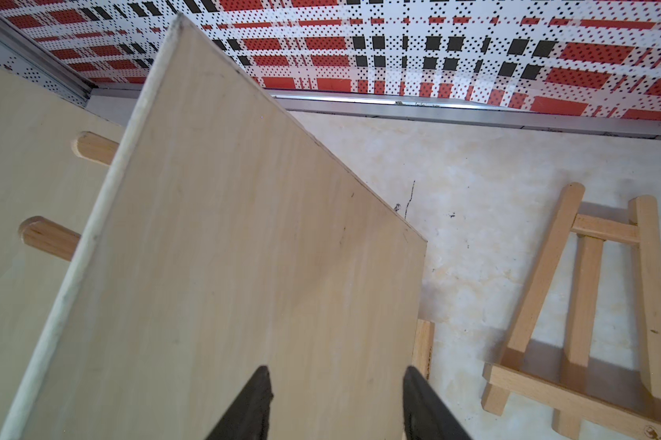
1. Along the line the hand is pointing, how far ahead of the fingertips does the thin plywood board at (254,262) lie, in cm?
around 5.2 cm
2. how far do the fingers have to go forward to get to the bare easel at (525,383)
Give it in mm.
around 123 mm
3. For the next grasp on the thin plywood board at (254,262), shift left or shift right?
left
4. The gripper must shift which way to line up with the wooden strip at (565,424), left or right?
right
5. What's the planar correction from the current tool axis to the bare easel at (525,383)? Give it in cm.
right: 20.2 cm, down: 16.7 cm
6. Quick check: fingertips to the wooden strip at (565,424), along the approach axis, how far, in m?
around 0.112 m
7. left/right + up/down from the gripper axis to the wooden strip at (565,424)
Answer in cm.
right: 25.3 cm, down: 21.5 cm
